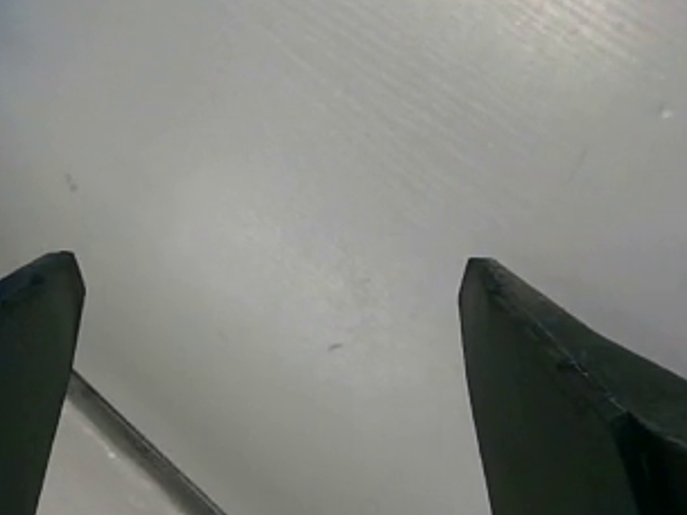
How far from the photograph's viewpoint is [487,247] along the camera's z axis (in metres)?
0.382

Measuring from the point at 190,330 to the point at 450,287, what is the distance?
5.32 inches

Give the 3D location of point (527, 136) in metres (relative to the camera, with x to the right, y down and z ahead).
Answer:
(0.076, -0.050, 0.368)

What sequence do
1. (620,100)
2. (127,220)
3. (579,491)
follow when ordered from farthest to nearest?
1. (127,220)
2. (620,100)
3. (579,491)

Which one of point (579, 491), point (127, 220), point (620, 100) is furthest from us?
point (127, 220)

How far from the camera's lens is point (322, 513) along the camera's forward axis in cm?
43.4

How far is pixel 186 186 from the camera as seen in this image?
0.431 meters

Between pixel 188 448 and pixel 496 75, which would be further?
pixel 188 448

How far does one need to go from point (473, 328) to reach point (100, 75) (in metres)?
0.346

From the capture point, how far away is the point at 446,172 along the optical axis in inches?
15.07

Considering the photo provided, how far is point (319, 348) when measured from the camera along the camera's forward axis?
0.419 meters

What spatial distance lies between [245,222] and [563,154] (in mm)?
151

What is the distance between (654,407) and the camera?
0.088 meters

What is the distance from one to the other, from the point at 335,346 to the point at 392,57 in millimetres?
134

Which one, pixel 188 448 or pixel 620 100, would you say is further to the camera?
pixel 188 448

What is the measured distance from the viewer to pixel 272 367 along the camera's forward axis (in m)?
0.431

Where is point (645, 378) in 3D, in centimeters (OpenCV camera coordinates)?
(3.2, 1.3, 9.7)

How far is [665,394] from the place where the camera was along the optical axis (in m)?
0.092

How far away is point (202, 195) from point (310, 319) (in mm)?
80

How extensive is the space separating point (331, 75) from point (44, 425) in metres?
0.283

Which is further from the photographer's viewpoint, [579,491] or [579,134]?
[579,134]

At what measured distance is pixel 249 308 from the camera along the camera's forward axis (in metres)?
0.430

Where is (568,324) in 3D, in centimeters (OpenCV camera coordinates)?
(2.8, 0.8, 11.4)
